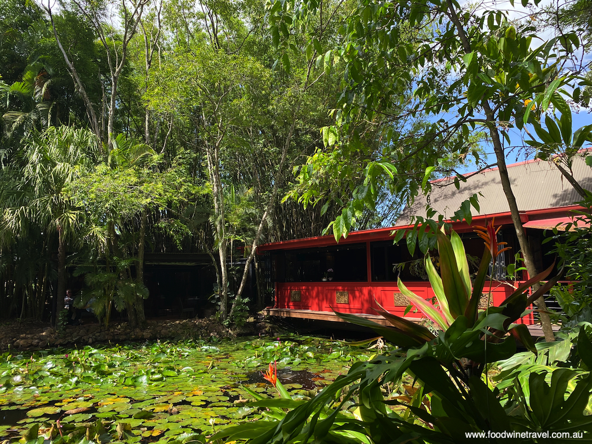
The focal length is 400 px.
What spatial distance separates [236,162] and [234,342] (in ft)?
25.7

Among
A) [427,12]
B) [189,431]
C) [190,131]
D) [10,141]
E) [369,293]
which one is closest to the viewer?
[427,12]

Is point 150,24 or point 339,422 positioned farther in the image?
point 150,24

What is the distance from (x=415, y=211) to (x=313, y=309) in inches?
183

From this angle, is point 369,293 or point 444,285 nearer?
point 444,285

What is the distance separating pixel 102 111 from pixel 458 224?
10575mm

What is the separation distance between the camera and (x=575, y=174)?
1028 centimetres

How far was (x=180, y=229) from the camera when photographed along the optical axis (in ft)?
40.8

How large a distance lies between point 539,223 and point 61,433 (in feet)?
25.0

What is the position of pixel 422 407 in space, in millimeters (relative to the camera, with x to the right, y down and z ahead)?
(529, 778, 1674)

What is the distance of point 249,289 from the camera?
1546cm

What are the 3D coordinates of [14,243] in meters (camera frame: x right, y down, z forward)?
(-7.94, 0.61, 11.26)

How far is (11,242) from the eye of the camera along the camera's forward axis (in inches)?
401

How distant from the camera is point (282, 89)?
11.7 meters

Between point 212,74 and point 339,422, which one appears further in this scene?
point 212,74

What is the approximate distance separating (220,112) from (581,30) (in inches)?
387

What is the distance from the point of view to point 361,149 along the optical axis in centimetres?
282

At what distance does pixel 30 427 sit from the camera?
391 centimetres

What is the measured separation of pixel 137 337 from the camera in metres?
10.6

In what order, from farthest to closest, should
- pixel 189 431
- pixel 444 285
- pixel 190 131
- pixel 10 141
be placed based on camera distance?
pixel 190 131, pixel 10 141, pixel 189 431, pixel 444 285

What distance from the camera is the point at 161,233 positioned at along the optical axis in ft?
52.2

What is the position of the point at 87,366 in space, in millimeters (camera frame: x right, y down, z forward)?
(-3479, 2415, 6656)

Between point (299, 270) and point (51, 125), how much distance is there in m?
9.06
